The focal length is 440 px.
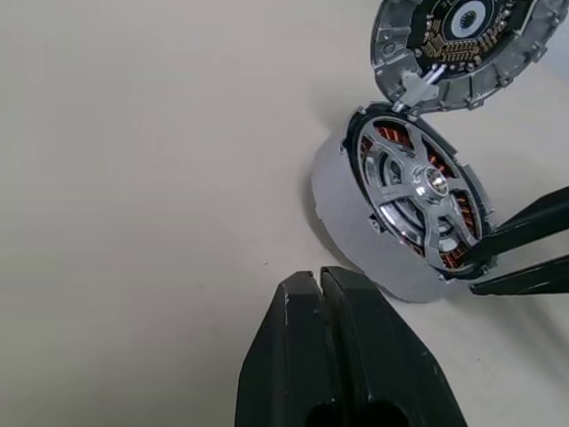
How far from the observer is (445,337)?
0.188m

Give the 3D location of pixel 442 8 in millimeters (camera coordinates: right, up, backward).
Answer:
(68, 88, -191)

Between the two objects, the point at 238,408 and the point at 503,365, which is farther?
the point at 503,365

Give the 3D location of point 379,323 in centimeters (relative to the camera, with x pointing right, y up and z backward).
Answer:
(1.6, -1.8, -7.3)

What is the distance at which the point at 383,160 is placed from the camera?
0.656 feet

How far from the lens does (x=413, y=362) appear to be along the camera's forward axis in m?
0.068

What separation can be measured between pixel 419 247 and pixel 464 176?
0.061 metres

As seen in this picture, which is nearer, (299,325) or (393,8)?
(299,325)

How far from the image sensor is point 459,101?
8.57 inches

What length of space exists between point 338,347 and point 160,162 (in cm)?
12.5

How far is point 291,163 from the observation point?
215mm

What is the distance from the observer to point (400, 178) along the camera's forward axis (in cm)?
20.0

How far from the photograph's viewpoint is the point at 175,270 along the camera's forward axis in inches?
5.61

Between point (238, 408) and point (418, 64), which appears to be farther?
point (418, 64)

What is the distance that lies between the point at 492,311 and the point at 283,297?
0.559 ft

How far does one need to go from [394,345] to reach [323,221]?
12.1cm

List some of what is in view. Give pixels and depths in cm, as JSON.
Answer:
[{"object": "lid", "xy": [472, 28], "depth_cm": 19.5}, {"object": "housing", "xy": [341, 203], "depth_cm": 18.3}]

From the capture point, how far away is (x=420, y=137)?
0.222m
